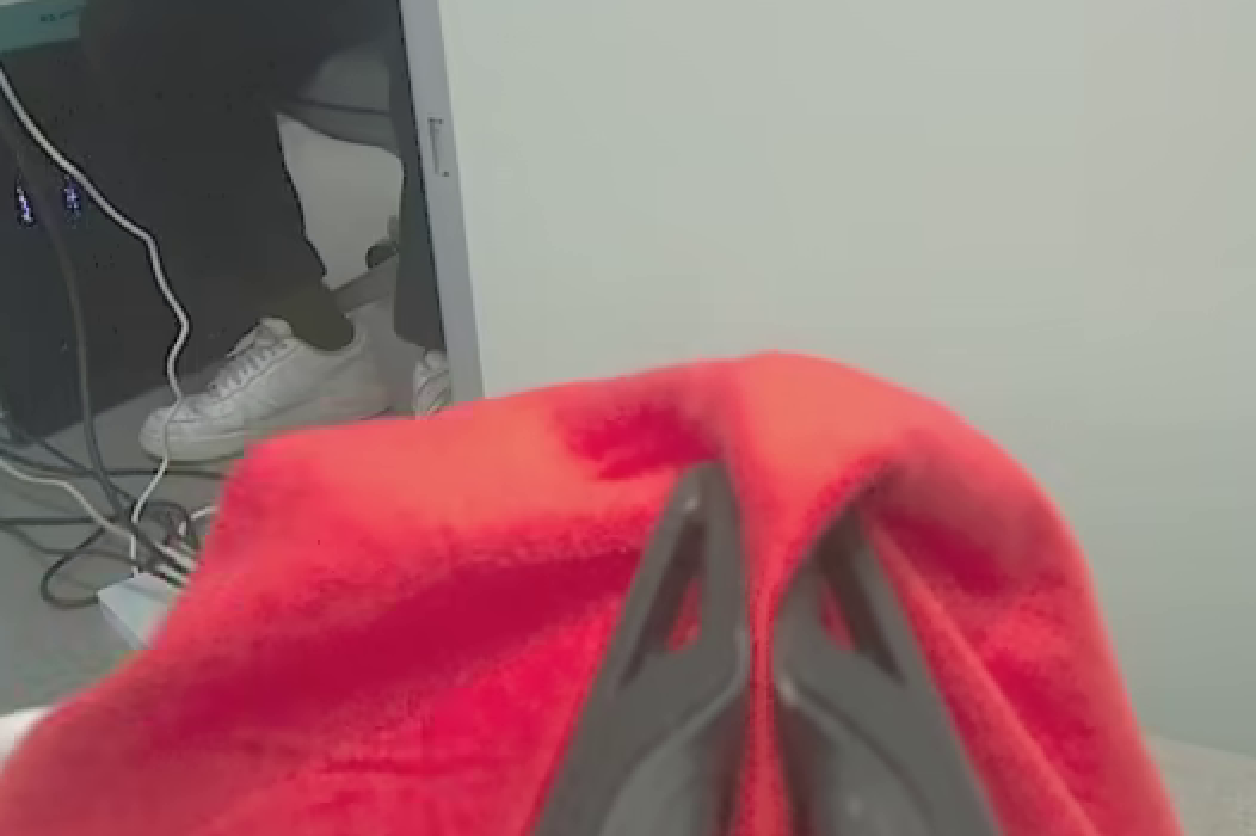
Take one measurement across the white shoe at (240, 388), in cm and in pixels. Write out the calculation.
Actual size ≈ 26.0 cm
Opposite edges: (145, 415), (369, 354)
Size in pixels = sqrt((369 - 145)^2 + (415 - 354)^2) = 232 px
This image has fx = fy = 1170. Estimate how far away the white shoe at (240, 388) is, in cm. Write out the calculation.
Depth = focal length * actual size / size in pixels = 1170 * 26.0 / 232 = 131.1 cm
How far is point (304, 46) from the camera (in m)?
1.34
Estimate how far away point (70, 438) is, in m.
1.36
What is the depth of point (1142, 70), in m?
0.57
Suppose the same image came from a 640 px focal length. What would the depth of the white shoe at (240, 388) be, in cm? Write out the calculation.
Depth = focal length * actual size / size in pixels = 640 * 26.0 / 232 = 71.7 cm
